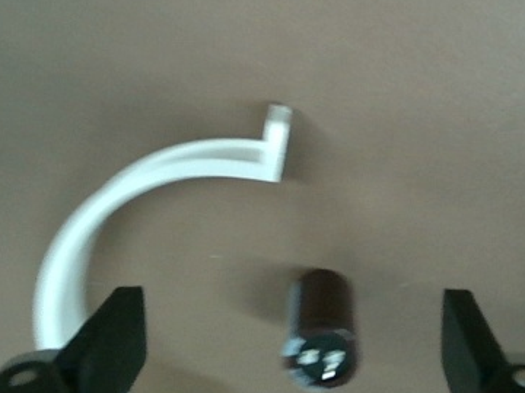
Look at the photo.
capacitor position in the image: (324, 326)
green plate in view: 0
